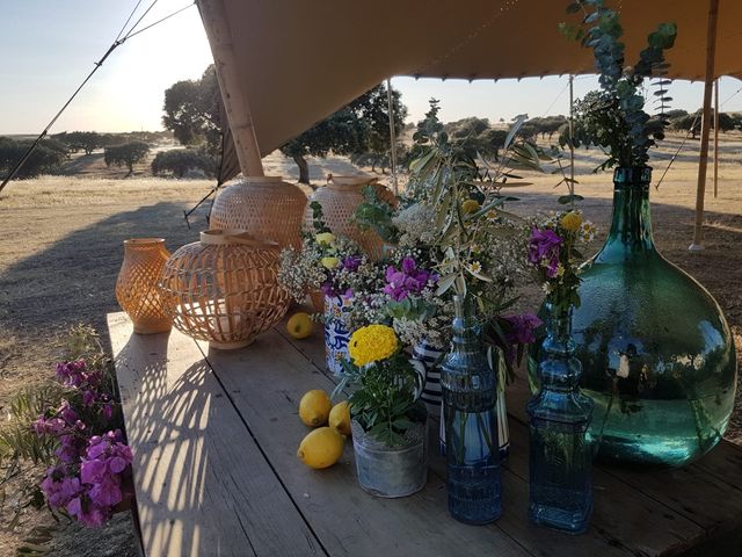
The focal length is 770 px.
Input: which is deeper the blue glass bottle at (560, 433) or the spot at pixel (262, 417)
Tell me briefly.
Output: The spot at pixel (262, 417), it's more distant.
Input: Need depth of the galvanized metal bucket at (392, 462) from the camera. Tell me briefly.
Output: 1.14 m from the camera.
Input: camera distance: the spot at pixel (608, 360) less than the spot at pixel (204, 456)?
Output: yes
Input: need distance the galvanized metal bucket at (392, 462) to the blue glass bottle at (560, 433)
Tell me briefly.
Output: About 0.26 m apart.
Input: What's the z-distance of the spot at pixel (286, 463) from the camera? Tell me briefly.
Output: 1.28 m or so.
